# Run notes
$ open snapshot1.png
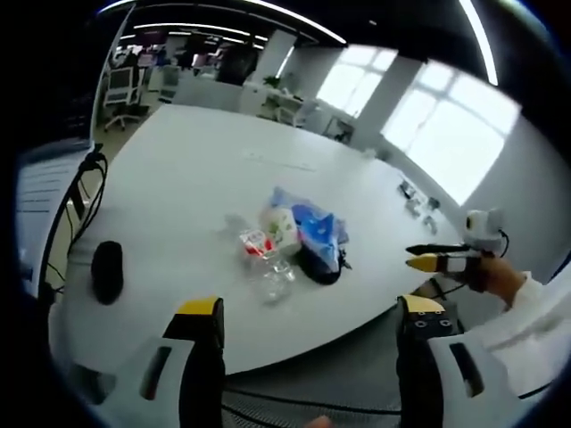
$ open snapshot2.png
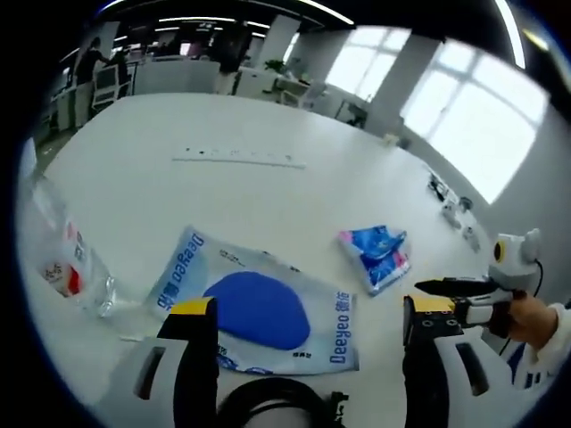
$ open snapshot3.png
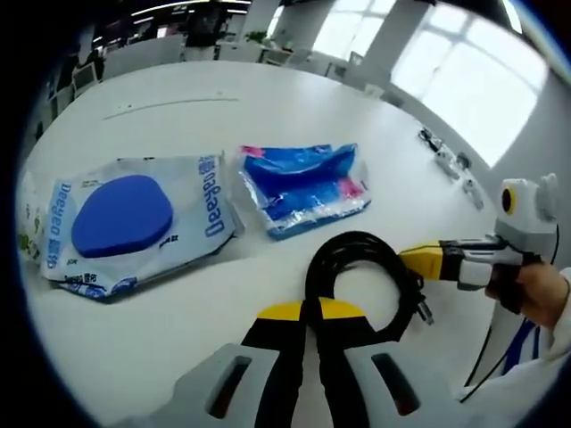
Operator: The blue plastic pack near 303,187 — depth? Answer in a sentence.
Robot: Looking through the camera, the blue plastic pack near 303,187 is about 18.1 centimetres away.
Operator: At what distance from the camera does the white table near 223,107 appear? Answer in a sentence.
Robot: The range from the camera to the white table near 223,107 is 25.8 centimetres.
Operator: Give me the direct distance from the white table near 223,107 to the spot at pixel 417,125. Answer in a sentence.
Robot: Taking depth into account, the white table near 223,107 and the spot at pixel 417,125 are 127.2 centimetres apart.
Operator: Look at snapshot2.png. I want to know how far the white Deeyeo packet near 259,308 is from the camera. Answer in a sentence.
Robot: Seen from the camera, the white Deeyeo packet near 259,308 lies at a depth of 17.0 centimetres.
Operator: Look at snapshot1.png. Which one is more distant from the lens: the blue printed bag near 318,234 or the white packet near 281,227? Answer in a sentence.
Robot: In terms of distance to the camera, between the blue printed bag near 318,234 and the white packet near 281,227 the larger belongs to the blue printed bag.
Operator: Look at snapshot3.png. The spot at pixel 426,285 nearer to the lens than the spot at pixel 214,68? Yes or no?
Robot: yes
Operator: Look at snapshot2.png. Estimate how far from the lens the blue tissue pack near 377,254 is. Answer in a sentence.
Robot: As far as I can tell, the blue tissue pack near 377,254 is 26.7 centimetres from the camera.
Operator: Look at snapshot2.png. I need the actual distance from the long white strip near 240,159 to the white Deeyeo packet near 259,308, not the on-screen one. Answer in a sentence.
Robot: The distance of the long white strip near 240,159 from the white Deeyeo packet near 259,308 is about 29.0 centimetres.
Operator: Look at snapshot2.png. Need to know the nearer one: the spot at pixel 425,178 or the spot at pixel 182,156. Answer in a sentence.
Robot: Of the spot at pixel 425,178 and the spot at pixel 182,156, nearest the camera position is the spot at pixel 182,156.
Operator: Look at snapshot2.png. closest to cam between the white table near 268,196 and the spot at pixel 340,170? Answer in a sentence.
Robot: Between the white table near 268,196 and the spot at pixel 340,170, the one closer to the camera is the white table near 268,196.
